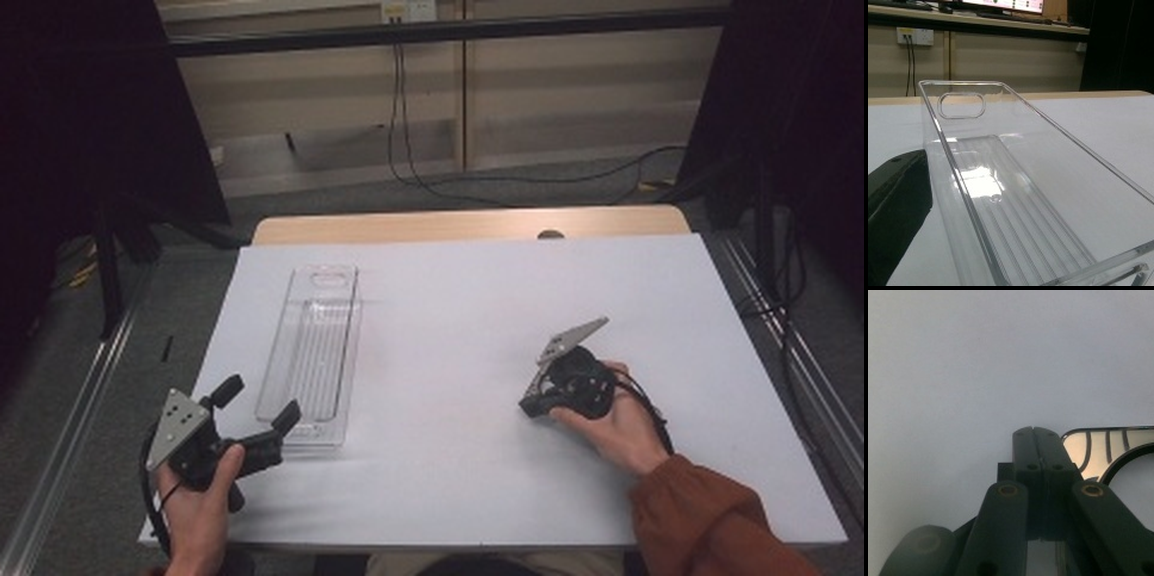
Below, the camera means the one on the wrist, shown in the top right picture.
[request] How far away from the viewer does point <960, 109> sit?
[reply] Its depth is about 314 millimetres.
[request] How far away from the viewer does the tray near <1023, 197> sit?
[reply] Its depth is about 239 millimetres.
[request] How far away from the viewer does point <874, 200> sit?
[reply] Its depth is about 63 millimetres.
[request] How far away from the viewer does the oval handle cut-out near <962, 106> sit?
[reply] Its depth is about 313 millimetres.
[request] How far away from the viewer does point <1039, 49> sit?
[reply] Its depth is about 1711 millimetres.
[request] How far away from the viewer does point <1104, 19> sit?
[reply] Its depth is about 1353 millimetres.
